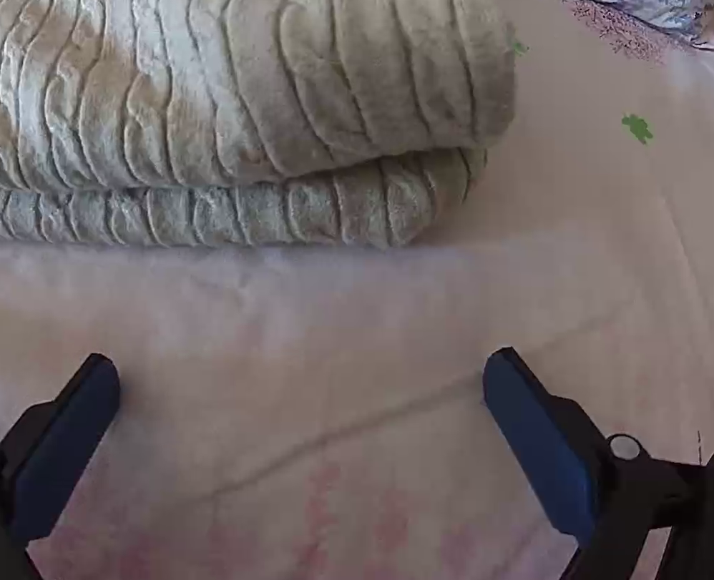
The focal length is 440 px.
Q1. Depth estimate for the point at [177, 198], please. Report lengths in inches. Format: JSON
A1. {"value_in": 4.6}

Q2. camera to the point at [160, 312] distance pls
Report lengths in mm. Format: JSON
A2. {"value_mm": 115}

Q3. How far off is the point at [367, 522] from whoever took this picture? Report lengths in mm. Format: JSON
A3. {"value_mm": 95}

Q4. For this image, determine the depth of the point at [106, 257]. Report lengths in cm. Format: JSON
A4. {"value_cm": 12.1}

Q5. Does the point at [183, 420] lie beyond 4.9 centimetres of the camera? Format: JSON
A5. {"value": true}

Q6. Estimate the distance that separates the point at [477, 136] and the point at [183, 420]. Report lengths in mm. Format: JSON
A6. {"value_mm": 101}

